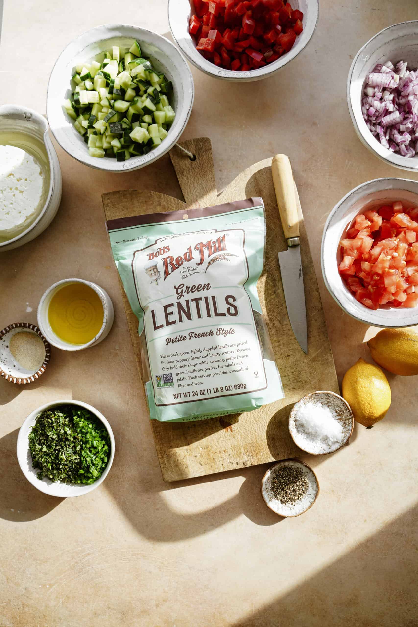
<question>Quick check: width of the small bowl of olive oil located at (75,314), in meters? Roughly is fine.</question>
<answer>0.09 m</answer>
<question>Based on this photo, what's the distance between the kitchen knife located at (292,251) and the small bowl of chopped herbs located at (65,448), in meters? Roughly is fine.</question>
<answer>0.34 m</answer>
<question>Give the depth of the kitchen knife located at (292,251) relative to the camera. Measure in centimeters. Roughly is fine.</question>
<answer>62 cm</answer>
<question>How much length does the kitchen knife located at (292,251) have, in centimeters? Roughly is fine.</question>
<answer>23 cm</answer>
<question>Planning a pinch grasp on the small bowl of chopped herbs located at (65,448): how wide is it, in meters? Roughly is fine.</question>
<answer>0.11 m</answer>
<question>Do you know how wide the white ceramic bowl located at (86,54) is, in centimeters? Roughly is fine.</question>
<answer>16 cm</answer>
